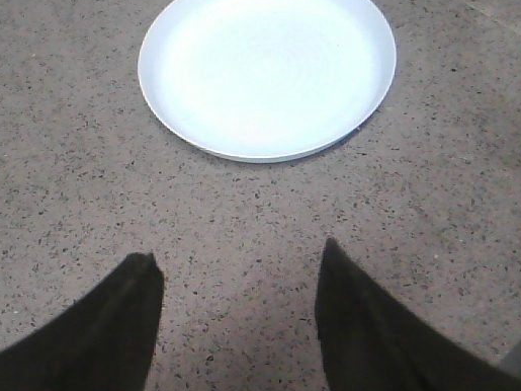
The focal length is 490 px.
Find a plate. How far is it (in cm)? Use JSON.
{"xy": [268, 62], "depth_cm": 37.3}
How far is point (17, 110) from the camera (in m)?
0.376
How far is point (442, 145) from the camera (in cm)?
32.6
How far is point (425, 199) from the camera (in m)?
0.307
